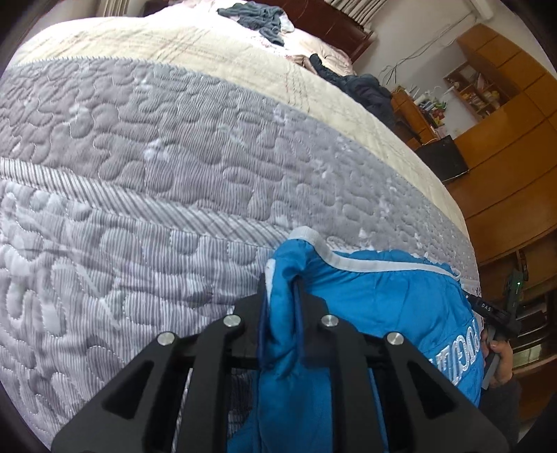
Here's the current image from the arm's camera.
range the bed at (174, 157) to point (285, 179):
9 cm
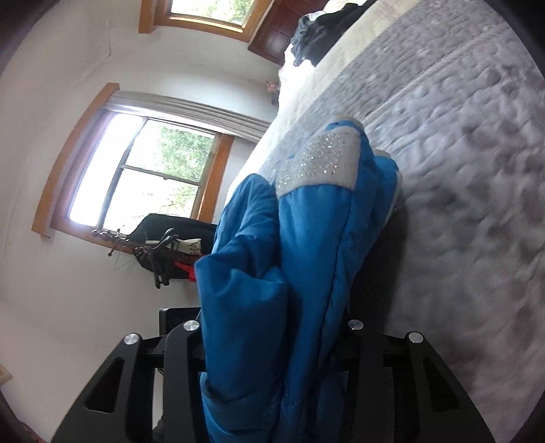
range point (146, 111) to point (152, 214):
134 cm
